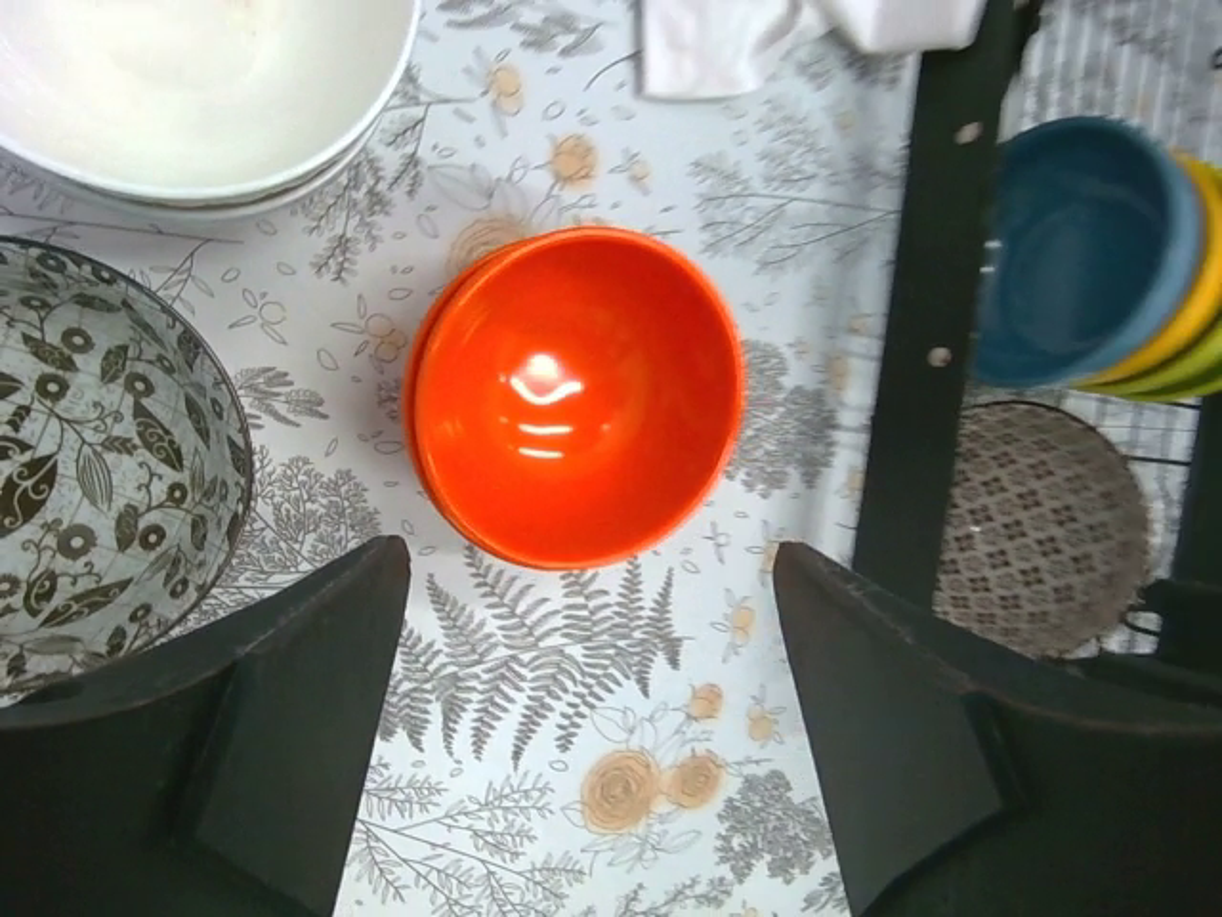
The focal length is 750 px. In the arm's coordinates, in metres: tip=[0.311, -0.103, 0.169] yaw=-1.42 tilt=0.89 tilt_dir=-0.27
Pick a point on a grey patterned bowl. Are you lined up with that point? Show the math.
Grey patterned bowl: at (125, 438)
Where the gripper would land if lowered straight down: (460, 499)
Offset right in the picture ≈ -0.094 m
Offset up in the picture ≈ 0.018 m
Picture right, in the arm's axes = (cos(yaw), sin(yaw)) = (cos(-1.42), sin(-1.42)) = (0.150, -0.989)
Picture up, in the arm's axes = (-sin(yaw), cos(yaw)) = (0.989, 0.150)
Move = offset right × picture right + offset up × picture up = -0.094 × (0.150, -0.989) + 0.018 × (0.989, 0.150) = (0.004, 0.096) m
Goal = tip + move = (0.311, -0.103) + (0.004, 0.096) = (0.315, -0.007) m
Distance to move = √(0.004² + 0.096²) = 0.096 m
Lined up (within 0.02 m)? 0.096 ≥ 0.02, so no
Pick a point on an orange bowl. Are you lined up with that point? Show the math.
Orange bowl: at (583, 377)
Where the gripper would land if lowered straight down: (460, 499)
Offset right in the picture ≈ 0.055 m
Offset up in the picture ≈ 0.039 m
Picture right, in the arm's axes = (cos(yaw), sin(yaw)) = (cos(-1.42), sin(-1.42)) = (0.150, -0.989)
Picture up, in the arm's axes = (-sin(yaw), cos(yaw)) = (0.989, 0.150)
Move = offset right × picture right + offset up × picture up = 0.055 × (0.150, -0.989) + 0.039 × (0.989, 0.150) = (0.047, -0.049) m
Goal = tip + move = (0.311, -0.103) + (0.047, -0.049) = (0.358, -0.152) m
Distance to move = √(0.047² + (-0.049)²) = 0.068 m
Lined up (within 0.02 m)? 0.068 ≥ 0.02, so no
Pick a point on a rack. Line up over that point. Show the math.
Rack: at (1024, 48)
Where the gripper would land if lowered straight down: (460, 499)
Offset right in the picture ≈ 0.234 m
Offset up in the picture ≈ 0.175 m
Picture right, in the arm's axes = (cos(yaw), sin(yaw)) = (cos(-1.42), sin(-1.42)) = (0.150, -0.989)
Picture up, in the arm's axes = (-sin(yaw), cos(yaw)) = (0.989, 0.150)
Move = offset right × picture right + offset up × picture up = 0.234 × (0.150, -0.989) + 0.175 × (0.989, 0.150) = (0.208, -0.205) m
Goal = tip + move = (0.311, -0.103) + (0.208, -0.205) = (0.519, -0.308) m
Distance to move = √(0.208² + (-0.205)²) = 0.292 m
Lined up already (within 0.02 m)? 0.292 ≥ 0.02, so no
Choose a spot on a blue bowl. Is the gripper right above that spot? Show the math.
Blue bowl: at (1100, 220)
Where the gripper would land if lowered straight down: (460, 499)
Offset right in the picture ≈ 0.288 m
Offset up in the picture ≈ 0.111 m
Picture right, in the arm's axes = (cos(yaw), sin(yaw)) = (cos(-1.42), sin(-1.42)) = (0.150, -0.989)
Picture up, in the arm's axes = (-sin(yaw), cos(yaw)) = (0.989, 0.150)
Move = offset right × picture right + offset up × picture up = 0.288 × (0.150, -0.989) + 0.111 × (0.989, 0.150) = (0.153, -0.268) m
Goal = tip + move = (0.311, -0.103) + (0.153, -0.268) = (0.464, -0.371) m
Distance to move = √(0.153² + (-0.268)²) = 0.309 m
Lined up (within 0.02 m)? 0.309 ≥ 0.02, so no
